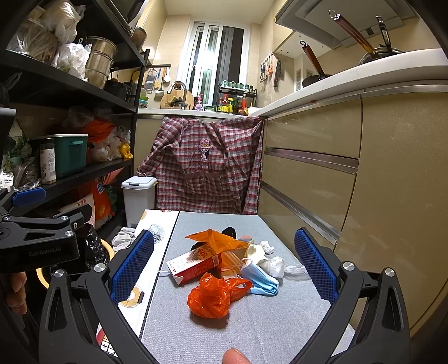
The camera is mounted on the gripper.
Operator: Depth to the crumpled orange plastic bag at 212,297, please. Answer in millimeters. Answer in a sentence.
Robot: The crumpled orange plastic bag at 212,297 appears at a camera distance of 248 mm.
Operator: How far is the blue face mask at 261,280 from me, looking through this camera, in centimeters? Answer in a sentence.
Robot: In this image, the depth of the blue face mask at 261,280 is roughly 33.4 cm.
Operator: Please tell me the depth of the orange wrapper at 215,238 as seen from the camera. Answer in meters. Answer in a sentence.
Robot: The camera is separated from the orange wrapper at 215,238 by 0.339 m.
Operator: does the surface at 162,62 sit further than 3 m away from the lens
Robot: no
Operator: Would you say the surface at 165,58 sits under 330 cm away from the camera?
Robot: yes
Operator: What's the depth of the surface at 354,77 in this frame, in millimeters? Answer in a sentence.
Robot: The surface at 354,77 lies at roughly 245 mm from the camera.
